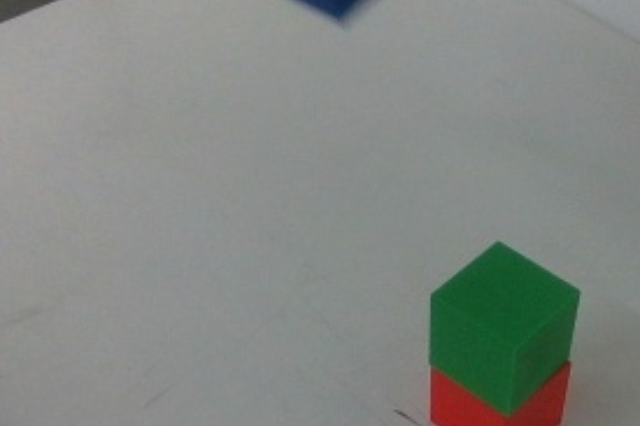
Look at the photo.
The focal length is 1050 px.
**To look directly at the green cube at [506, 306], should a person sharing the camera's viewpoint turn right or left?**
right

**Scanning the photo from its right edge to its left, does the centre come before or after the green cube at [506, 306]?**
after

